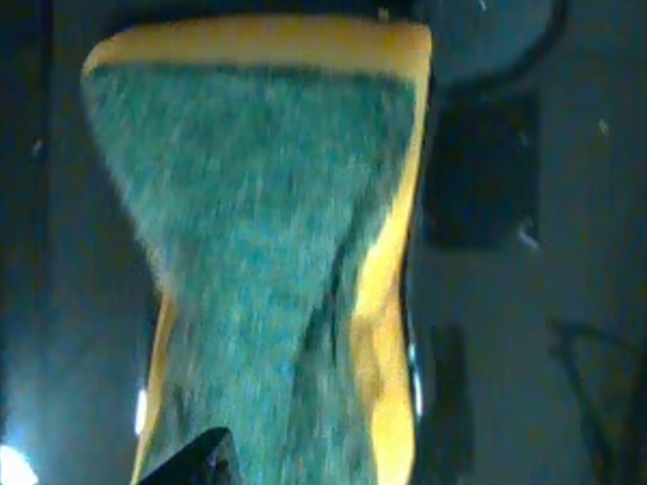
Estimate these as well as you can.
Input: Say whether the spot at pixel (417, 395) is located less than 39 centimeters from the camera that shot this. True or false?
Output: True.
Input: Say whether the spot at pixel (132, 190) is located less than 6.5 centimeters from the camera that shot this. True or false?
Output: False.
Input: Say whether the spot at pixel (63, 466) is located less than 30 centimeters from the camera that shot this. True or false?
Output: True.
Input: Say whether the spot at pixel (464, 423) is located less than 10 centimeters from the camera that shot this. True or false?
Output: False.
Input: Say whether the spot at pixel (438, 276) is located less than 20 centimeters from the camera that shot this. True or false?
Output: True.
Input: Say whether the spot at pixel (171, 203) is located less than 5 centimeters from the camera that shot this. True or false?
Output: False.
